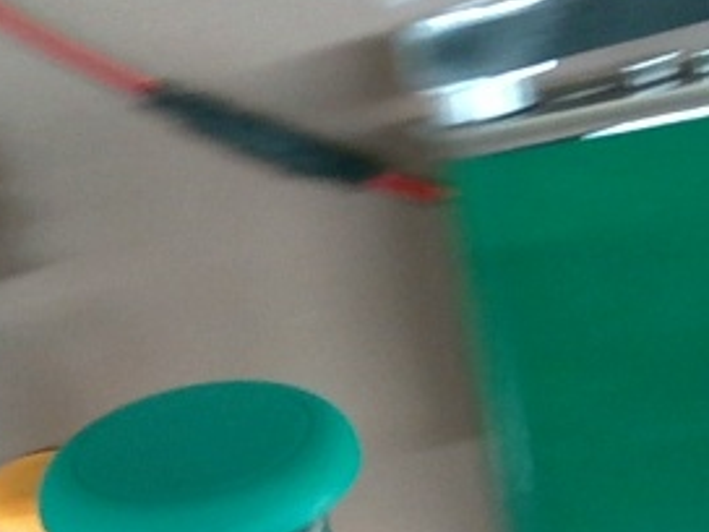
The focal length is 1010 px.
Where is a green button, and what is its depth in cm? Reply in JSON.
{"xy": [199, 475], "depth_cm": 12.0}
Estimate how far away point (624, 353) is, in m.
0.22
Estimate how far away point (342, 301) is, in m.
0.28
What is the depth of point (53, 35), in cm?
24.9
